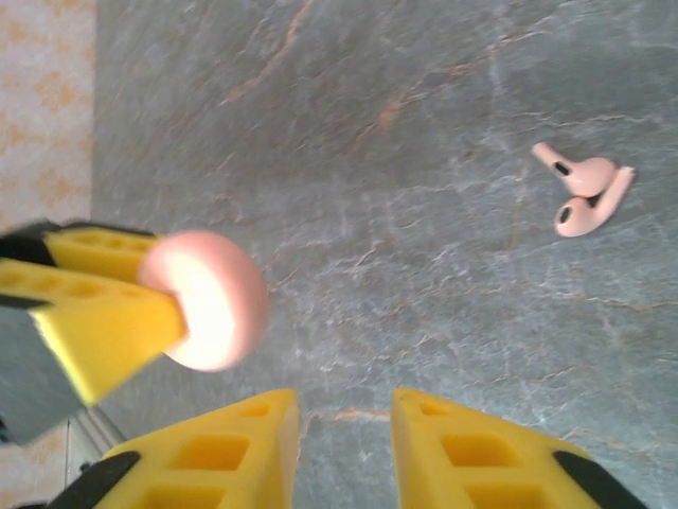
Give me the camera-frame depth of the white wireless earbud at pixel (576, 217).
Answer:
0.154 meters
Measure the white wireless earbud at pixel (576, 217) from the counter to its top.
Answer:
0.016 meters
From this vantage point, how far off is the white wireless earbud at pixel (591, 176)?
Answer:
0.152 meters
